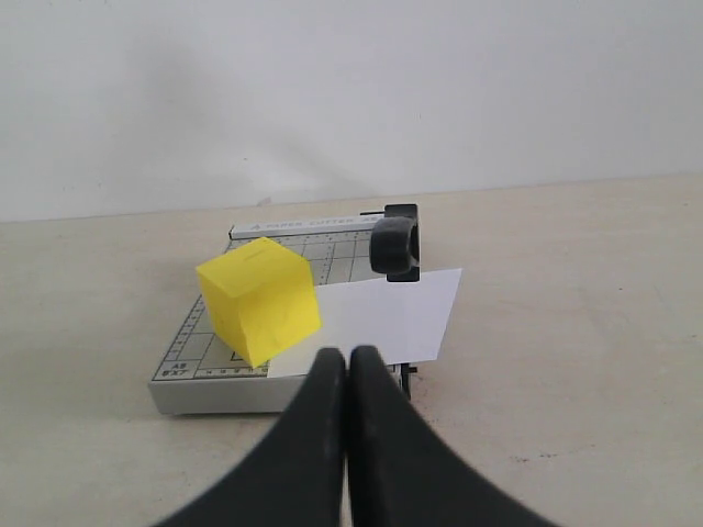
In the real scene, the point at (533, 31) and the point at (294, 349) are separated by 422 millimeters, point to point.
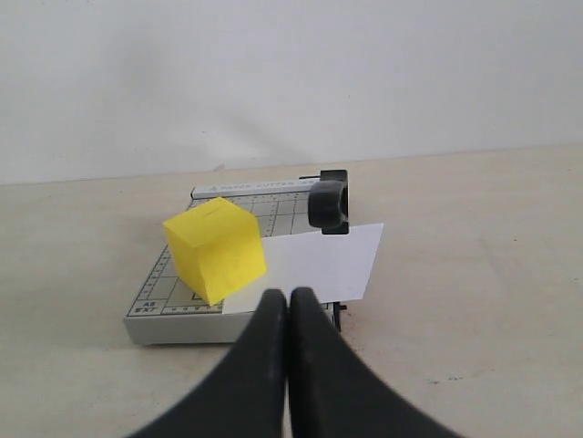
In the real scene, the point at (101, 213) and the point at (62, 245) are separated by 81 millimeters, point to point.
